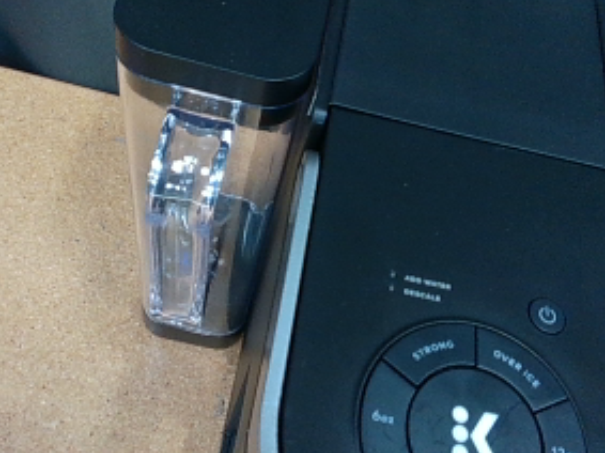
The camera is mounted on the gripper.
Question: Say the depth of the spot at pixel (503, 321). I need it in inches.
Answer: 8.0 inches

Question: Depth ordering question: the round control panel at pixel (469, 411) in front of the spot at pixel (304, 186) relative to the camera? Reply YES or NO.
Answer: YES

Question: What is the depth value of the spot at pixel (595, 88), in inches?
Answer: 10.3 inches

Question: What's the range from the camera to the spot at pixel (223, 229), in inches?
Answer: 13.0 inches

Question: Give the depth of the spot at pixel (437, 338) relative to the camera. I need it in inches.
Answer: 7.7 inches

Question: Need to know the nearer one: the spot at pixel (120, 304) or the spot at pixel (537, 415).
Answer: the spot at pixel (537, 415)

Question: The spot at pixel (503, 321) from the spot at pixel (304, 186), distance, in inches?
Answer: 3.0 inches

